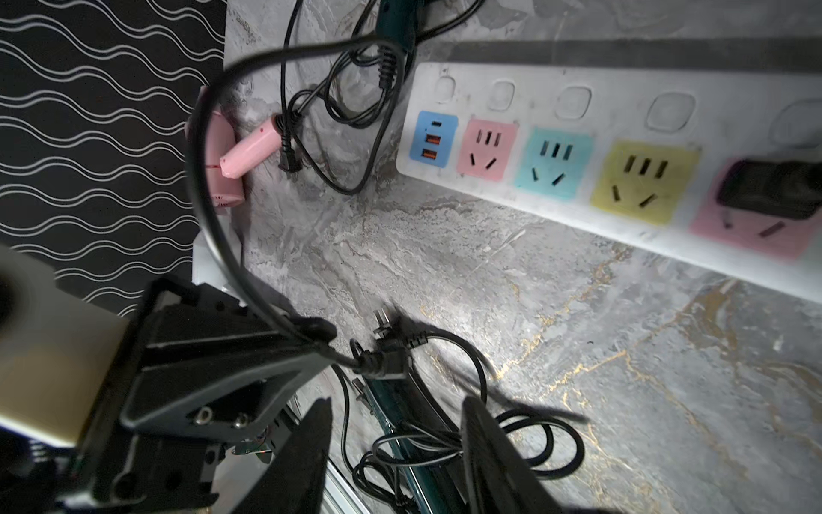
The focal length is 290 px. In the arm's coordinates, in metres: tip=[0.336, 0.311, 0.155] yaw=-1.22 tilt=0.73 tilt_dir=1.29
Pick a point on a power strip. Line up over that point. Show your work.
Power strip: pixel (606, 150)
Spot straight below the gripper: (413, 418)
Error right in the picture ≈ 0.046 m
Error up in the picture ≈ 0.097 m
Picture right, in the arm's axes = (cos(yaw), sin(yaw)) = (cos(-1.22), sin(-1.22)) = (0.344, -0.939)
Picture up, in the arm's axes = (-sin(yaw), cos(yaw)) = (0.939, 0.344)
Move = error right × picture right + error up × picture up = 0.046 × (0.344, -0.939) + 0.097 × (0.939, 0.344) = (0.107, -0.010) m
Target = tip + move = (0.336, 0.311) + (0.107, -0.010) = (0.443, 0.301) m
Distance to move = √(0.107² + (-0.010)²) = 0.107 m
Already lined up (within 0.02 m)? 0.107 ≥ 0.02, so no
